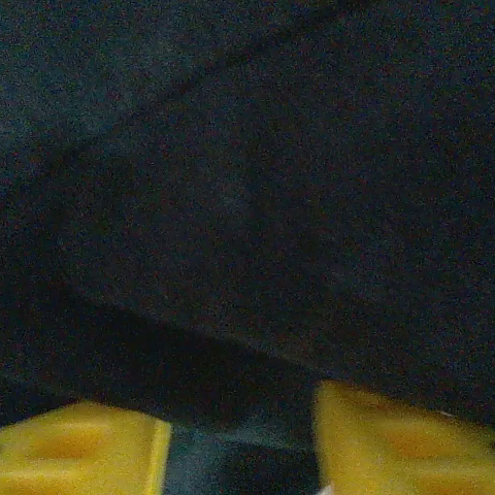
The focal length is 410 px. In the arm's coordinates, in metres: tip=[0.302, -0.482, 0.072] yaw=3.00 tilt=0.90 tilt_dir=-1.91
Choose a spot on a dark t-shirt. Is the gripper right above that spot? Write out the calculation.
Dark t-shirt: at (276, 205)
Going straight down, the gripper lands at: (236, 403)
Error right in the picture ≈ -0.001 m
Error up in the picture ≈ 0.033 m
Picture right, in the arm's axes = (cos(yaw), sin(yaw)) = (cos(3.00), sin(3.00)) = (-0.990, 0.141)
Picture up, in the arm's axes = (-sin(yaw), cos(yaw)) = (-0.141, -0.990)
Move = error right × picture right + error up × picture up = -0.001 × (-0.990, 0.141) + 0.033 × (-0.141, -0.990) = (-0.004, -0.033) m
New position = tip + move = (0.302, -0.482) + (-0.004, -0.033) = (0.298, -0.515) m
Distance to move = √((-0.004)² + (-0.033)²) = 0.033 m
Lined up (within 0.02 m)? 0.033 ≥ 0.02, so no
